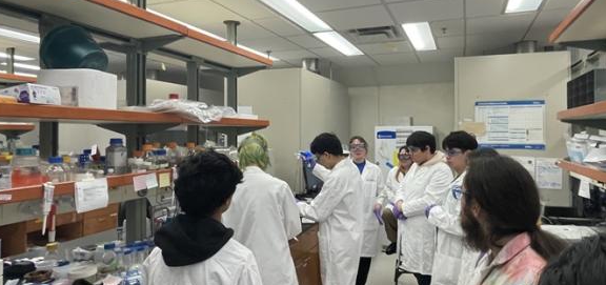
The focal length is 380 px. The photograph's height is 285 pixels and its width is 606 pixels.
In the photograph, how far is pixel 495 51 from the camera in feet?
16.8

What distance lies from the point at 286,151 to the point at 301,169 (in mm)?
285

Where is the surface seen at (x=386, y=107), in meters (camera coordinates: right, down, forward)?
(1.51, -0.62, 6.63)

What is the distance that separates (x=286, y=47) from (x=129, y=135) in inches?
128

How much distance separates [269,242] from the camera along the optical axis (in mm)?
2111

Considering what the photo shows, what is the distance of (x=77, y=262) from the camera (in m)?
2.06

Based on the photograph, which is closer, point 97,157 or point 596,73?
point 596,73

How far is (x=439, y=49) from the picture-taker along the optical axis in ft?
17.2

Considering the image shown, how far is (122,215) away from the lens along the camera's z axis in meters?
2.71

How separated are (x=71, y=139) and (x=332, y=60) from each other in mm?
3673

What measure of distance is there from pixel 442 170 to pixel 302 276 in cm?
132

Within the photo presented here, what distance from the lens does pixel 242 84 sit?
495 centimetres

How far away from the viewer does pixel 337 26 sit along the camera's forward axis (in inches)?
164

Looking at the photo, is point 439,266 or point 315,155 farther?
point 315,155

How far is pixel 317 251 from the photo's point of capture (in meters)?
3.23

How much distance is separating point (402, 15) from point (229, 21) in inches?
70.3

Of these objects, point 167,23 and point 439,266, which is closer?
point 167,23

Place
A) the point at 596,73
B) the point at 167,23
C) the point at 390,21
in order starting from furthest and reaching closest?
the point at 390,21
the point at 167,23
the point at 596,73

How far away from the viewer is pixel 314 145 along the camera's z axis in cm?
288

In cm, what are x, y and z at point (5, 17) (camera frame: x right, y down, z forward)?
(-130, -55, 182)

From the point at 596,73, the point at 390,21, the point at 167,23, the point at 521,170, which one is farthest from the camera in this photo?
the point at 390,21

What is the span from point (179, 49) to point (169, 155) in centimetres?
76

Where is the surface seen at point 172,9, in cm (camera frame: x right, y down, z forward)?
(-123, -128, 380)
